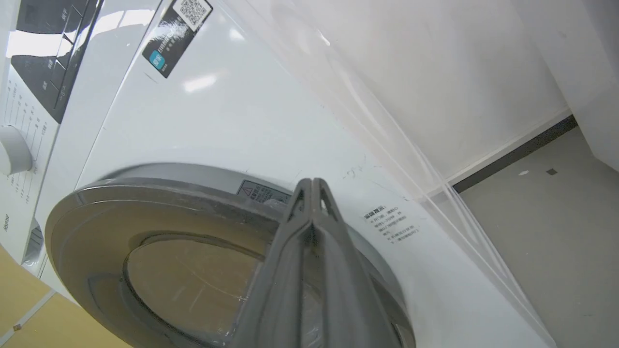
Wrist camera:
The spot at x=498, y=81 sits twenty-three inches from the camera.
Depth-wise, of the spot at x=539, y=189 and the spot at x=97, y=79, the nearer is the spot at x=97, y=79.
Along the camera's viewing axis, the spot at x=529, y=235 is twenty-one inches out.
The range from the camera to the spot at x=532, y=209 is twenty-two inches.
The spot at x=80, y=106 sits eight inches from the camera.
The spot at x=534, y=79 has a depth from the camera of twenty-two inches.
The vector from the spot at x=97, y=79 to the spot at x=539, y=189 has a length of thirty-four inches.
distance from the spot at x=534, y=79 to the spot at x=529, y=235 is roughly fifteen inches
